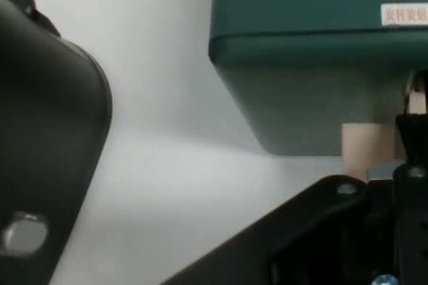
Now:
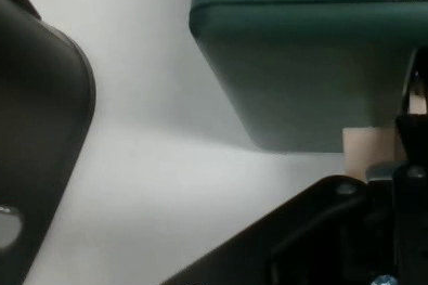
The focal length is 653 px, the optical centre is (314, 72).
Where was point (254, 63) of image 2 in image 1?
[267, 85]
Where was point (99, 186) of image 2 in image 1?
[117, 192]
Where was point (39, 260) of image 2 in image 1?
[63, 262]
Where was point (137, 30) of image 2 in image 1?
[149, 42]
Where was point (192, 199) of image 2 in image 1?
[205, 203]
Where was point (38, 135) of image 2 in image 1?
[61, 146]
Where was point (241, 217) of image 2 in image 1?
[252, 218]
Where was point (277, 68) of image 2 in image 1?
[288, 89]
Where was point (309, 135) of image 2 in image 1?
[315, 142]
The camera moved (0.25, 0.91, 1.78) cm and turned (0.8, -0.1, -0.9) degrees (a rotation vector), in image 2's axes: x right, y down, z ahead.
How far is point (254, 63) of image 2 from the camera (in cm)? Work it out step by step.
In image 1: (267, 85)
Lens distortion: small
Without the rotation = (267, 85) rotated by (-0.8, 0.1, 0.9) degrees = (268, 93)
Disparity in y = 93 - 63 = 30 px
Pixels from centre = 93 - 72 = 21 px
Depth = (focal length * move down - pixels from centre * move ahead) / disparity = (653 * 0.91 - 21 * 1.78) / 30 = (594.23 - 37.38) / 30 = 556.85 / 30 = 18.6 cm
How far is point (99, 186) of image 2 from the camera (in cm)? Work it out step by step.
In image 1: (117, 192)
Lens distortion: small
Without the rotation = (117, 192) rotated by (-0.8, 0.1, 0.9) degrees = (116, 198)
Disparity in x = 116 - 99 = 17 px
Pixels from centre = 116 - 314 = -198 px
Depth = (focal length * move right - pixels from centre * move ahead) / disparity = (653 * 0.25 - (-198) * 1.78) / 17 = (163.25 - (-352.44)) / 17 = 515.69 / 17 = 30.3 cm
